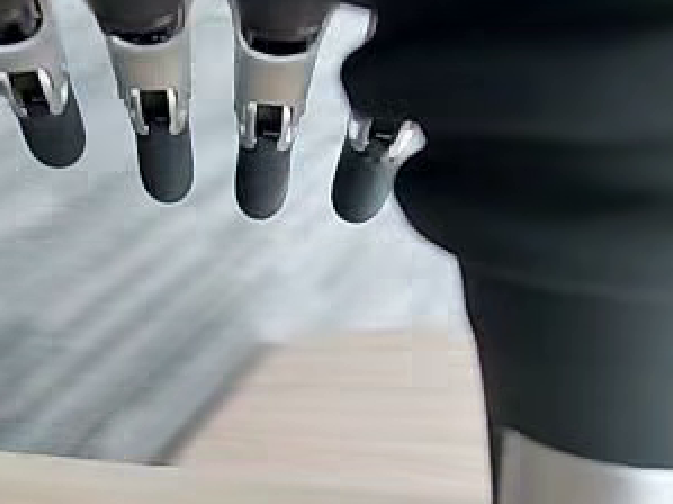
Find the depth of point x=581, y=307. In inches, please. 2.6 in
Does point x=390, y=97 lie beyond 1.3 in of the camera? Yes
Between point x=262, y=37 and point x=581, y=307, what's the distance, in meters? 0.095 m
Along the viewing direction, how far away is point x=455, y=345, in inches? 36.0 in
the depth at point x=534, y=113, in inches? 2.4 in
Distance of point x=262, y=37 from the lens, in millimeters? 141 mm
